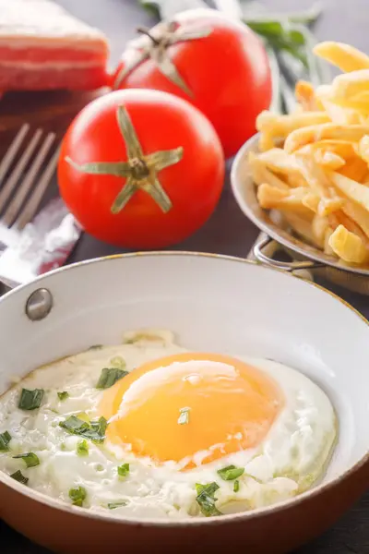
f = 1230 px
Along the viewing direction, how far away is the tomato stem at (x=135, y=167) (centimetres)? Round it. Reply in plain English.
42 cm or so.
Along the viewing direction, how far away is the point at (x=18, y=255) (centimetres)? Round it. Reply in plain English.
42 cm or so.
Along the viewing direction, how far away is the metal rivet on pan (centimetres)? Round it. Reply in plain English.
37 cm or so.
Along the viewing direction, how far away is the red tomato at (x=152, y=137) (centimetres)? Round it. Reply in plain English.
42 cm or so.
